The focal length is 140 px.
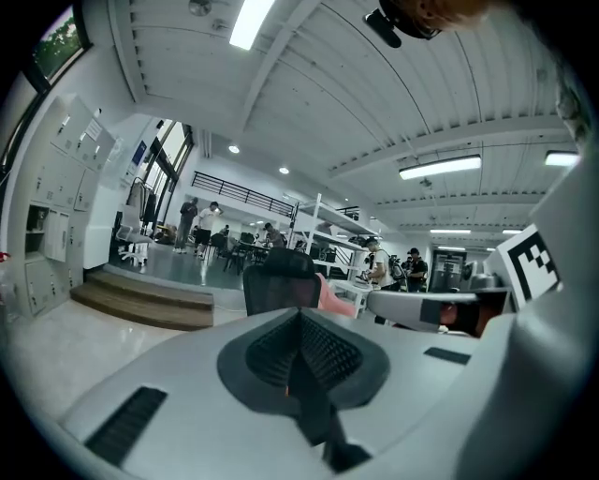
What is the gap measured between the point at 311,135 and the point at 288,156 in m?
0.558

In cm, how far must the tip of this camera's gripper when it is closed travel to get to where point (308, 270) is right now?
80.3

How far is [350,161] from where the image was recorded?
2.312 metres

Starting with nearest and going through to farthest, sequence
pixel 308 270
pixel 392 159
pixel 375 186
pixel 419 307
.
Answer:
pixel 419 307 → pixel 308 270 → pixel 392 159 → pixel 375 186

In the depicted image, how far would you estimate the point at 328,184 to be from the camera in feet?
9.395

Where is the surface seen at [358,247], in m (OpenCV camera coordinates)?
(1.120, 0.148, 2.509)

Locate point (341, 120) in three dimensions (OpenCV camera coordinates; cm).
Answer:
(56.5, -158.3, 151.6)

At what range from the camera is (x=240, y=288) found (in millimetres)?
2150

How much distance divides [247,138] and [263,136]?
0.271 metres

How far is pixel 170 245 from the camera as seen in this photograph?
3.877 meters

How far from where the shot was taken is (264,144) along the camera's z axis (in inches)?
81.53

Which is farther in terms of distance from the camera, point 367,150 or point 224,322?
point 367,150

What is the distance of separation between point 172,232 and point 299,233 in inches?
193.81

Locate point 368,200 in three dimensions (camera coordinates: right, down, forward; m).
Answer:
(1.878, -1.054, 3.524)

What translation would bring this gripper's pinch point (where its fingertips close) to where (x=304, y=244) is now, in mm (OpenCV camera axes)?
(82, 26, 2064)

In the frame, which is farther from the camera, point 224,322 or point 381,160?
point 381,160

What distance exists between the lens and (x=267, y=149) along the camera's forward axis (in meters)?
2.115

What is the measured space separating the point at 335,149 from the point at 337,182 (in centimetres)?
89.6

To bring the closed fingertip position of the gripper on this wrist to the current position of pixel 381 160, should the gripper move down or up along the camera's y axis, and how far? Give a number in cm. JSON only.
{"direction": "up", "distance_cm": 125.9}

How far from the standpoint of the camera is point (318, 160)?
2535mm

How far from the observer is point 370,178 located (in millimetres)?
2665

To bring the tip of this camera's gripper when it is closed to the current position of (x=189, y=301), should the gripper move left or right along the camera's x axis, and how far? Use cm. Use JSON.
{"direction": "left", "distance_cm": 135.5}

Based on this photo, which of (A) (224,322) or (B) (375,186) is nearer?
(A) (224,322)

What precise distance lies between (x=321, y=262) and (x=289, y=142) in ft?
6.920

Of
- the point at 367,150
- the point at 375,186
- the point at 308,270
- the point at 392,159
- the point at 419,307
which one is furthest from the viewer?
the point at 375,186

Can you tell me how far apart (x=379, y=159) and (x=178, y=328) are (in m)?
3.385

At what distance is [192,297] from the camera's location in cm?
150.7
